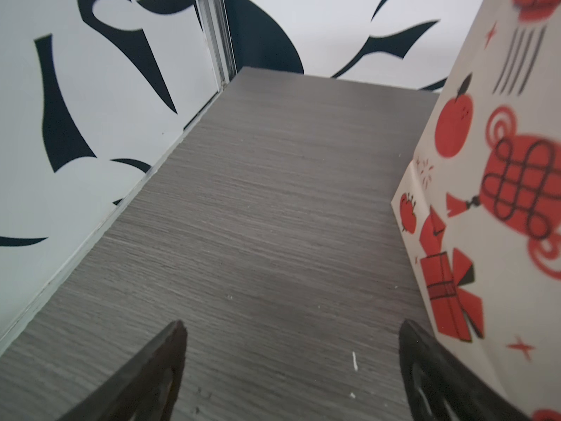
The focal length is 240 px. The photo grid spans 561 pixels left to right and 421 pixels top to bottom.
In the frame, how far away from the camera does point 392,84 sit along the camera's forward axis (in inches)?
15.55

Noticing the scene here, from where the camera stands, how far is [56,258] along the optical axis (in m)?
0.27

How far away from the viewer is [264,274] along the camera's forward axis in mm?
202

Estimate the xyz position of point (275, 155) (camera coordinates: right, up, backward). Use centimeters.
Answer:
(-0.6, 6.3, -28.9)

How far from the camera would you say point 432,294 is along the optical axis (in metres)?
0.16

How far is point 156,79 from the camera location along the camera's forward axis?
0.34 m

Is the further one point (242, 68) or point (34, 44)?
point (242, 68)

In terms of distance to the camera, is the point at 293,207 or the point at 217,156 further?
the point at 217,156

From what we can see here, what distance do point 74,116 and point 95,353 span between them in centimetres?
22.1

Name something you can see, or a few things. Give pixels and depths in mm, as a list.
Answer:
- grey wood-grain table (254, 218): 236 mm
- paper bag (509, 183): 95 mm

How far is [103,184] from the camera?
30.0 cm

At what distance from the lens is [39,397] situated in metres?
0.17

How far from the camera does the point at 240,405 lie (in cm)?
15.4

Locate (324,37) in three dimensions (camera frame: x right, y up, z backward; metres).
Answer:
(0.074, 0.271, -0.381)

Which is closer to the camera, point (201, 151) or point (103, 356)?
point (103, 356)

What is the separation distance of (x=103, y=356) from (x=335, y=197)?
22.6cm

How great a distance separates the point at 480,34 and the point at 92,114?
0.35m

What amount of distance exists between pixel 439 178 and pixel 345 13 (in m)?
0.33
